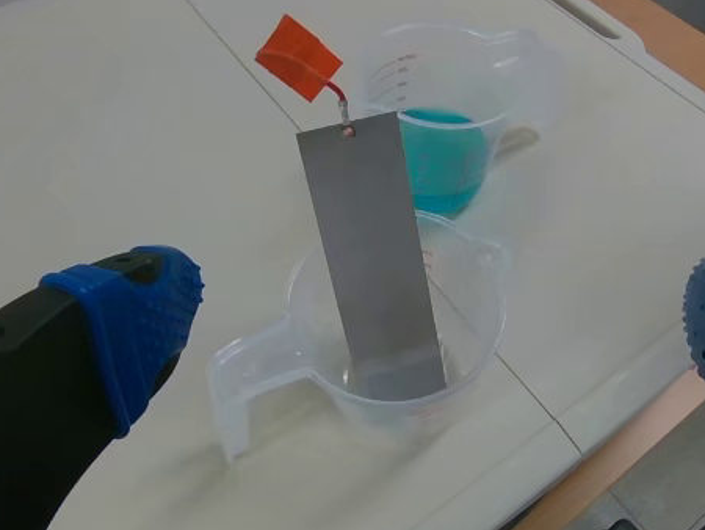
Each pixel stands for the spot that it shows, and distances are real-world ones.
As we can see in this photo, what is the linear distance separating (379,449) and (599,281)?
16.4 cm

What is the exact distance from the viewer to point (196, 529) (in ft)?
0.941

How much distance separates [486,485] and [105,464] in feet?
0.602

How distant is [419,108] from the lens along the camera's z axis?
1.312 feet

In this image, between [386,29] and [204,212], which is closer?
[204,212]

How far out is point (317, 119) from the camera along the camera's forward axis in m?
0.429

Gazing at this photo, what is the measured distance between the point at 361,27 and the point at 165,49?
0.152 m

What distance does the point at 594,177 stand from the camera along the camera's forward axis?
40.2cm

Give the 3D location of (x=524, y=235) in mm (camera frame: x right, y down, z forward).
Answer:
(106, -18, 376)

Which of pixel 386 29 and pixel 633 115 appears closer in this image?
pixel 633 115

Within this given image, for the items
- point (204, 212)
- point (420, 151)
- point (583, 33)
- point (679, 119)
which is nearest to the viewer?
point (420, 151)

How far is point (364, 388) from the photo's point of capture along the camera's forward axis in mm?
314

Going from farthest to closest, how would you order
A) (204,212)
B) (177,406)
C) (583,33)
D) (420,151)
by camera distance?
(583,33) → (204,212) → (420,151) → (177,406)

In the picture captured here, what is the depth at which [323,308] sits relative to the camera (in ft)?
1.110

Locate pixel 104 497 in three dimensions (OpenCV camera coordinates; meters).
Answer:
(-0.116, 0.109, 0.294)

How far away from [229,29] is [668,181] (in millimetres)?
345

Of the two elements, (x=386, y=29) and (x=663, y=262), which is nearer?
(x=663, y=262)

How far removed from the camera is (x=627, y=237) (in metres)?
0.375

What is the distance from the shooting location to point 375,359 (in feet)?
0.998

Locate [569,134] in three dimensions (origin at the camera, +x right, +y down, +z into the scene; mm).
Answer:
(153, -92, 424)

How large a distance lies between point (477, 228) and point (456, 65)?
10.3cm

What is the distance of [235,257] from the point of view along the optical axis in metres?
0.369

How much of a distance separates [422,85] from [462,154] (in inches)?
2.68
